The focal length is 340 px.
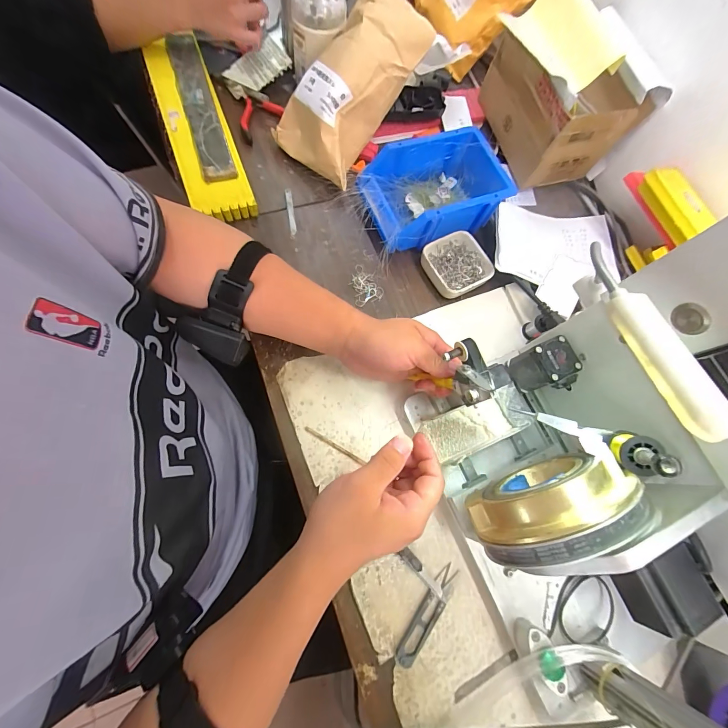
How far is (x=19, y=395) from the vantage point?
19.7cm

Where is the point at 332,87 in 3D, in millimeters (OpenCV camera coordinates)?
(-39, -348, 434)

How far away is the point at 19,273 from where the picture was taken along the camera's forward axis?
0.682ft

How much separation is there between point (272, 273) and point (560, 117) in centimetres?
42.4

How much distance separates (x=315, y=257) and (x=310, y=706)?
1073mm

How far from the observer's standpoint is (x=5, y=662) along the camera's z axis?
16.8cm

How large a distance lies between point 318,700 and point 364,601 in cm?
79.4

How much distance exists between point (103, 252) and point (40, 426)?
140mm

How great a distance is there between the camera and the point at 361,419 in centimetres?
41.5

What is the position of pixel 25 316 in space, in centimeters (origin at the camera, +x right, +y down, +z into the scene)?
(-20.4, -2.9, 20.8)

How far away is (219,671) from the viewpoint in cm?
25.0

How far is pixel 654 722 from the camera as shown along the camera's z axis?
0.270m

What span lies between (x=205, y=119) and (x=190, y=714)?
2.123 ft

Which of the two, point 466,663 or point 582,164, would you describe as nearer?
point 466,663

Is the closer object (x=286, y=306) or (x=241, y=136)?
(x=286, y=306)

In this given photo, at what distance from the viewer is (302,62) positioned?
51.5 cm

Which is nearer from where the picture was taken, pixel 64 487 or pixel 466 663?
pixel 64 487

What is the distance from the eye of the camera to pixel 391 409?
0.423 metres

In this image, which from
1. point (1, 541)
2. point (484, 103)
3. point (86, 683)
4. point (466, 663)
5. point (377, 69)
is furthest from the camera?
point (484, 103)

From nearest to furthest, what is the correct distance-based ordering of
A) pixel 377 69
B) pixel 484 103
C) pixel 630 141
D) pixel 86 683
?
pixel 86 683
pixel 377 69
pixel 630 141
pixel 484 103

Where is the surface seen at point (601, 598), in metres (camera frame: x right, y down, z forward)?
(0.254, 0.250, 0.369)

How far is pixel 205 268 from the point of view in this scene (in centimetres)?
33.3

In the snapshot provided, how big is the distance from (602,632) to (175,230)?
58.7 cm
